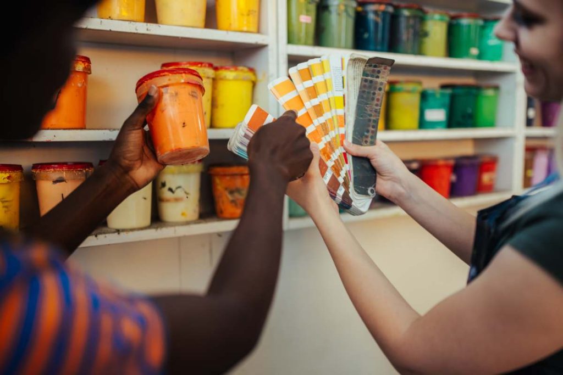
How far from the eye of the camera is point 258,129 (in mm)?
956

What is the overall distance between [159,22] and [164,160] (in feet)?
1.65

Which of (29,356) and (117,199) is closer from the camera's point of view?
(29,356)

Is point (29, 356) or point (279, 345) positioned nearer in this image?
point (29, 356)

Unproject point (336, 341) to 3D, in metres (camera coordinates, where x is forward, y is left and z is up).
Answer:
(2.07, -0.23, -0.64)

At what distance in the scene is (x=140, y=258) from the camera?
1706 millimetres

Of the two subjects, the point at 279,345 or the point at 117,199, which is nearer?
the point at 117,199

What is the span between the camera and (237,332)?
1.97 ft

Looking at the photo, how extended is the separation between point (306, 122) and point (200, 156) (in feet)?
0.91

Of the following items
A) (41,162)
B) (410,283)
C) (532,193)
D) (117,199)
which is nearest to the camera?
(532,193)

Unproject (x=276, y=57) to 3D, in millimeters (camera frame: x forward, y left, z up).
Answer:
(1591, 17, 412)

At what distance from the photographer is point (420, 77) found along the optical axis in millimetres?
2254

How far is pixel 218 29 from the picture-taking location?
155 centimetres

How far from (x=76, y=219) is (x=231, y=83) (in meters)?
0.68

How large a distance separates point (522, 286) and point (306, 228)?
4.32ft

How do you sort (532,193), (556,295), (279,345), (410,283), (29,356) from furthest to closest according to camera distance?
(410,283) → (279,345) → (532,193) → (556,295) → (29,356)

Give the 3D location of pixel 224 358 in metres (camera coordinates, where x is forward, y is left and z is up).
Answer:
(0.59, 0.07, -0.20)

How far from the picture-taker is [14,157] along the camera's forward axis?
1471mm

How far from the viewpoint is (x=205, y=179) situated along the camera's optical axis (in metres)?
1.78

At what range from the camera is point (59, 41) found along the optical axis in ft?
2.07

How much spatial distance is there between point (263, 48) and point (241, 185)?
44cm

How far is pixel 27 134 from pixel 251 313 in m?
0.42

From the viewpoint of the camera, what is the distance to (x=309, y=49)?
1.65m
